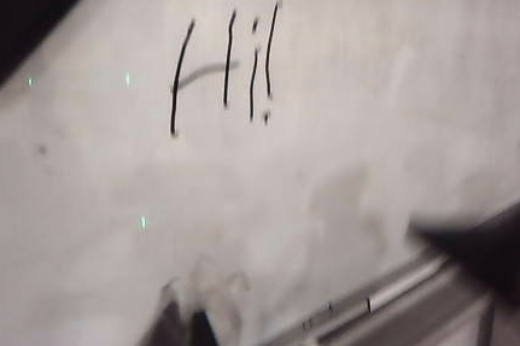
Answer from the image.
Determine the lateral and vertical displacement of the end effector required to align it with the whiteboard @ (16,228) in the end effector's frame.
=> Left: 12.0 cm, down: 14.1 cm.
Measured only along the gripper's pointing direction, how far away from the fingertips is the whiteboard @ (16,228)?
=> 17.8 cm.
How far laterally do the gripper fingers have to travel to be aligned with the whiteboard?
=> Left: 12.0 cm.
